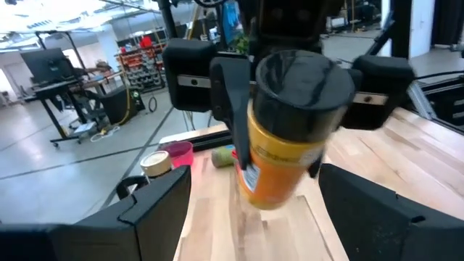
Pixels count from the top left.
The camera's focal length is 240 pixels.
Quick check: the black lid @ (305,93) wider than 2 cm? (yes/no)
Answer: yes
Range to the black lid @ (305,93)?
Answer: The depth is 10.0 cm.
